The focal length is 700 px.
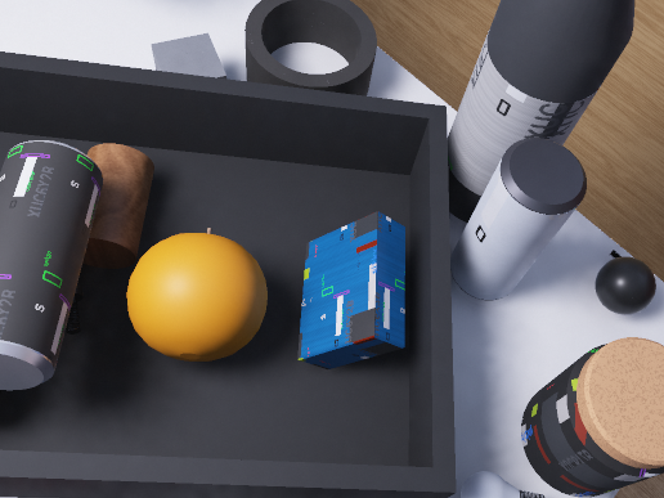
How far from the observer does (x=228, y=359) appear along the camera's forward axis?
464 mm

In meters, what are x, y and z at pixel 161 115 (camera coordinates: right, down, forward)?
(-0.116, -0.092, 0.498)

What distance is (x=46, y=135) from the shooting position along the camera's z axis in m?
0.529

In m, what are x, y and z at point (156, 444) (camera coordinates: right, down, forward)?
(-0.106, 0.119, 0.437)

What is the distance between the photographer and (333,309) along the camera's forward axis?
0.442m

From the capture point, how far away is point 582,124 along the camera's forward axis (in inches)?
32.35

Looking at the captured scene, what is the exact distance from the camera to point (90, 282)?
0.481m

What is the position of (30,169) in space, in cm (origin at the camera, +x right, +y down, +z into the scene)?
(-16.4, -4.4, 40.3)

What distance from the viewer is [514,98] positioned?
40.6 centimetres

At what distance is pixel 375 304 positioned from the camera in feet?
1.362

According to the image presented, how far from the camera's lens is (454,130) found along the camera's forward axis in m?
0.484

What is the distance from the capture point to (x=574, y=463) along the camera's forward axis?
1.287ft

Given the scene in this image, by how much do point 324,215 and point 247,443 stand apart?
0.172m
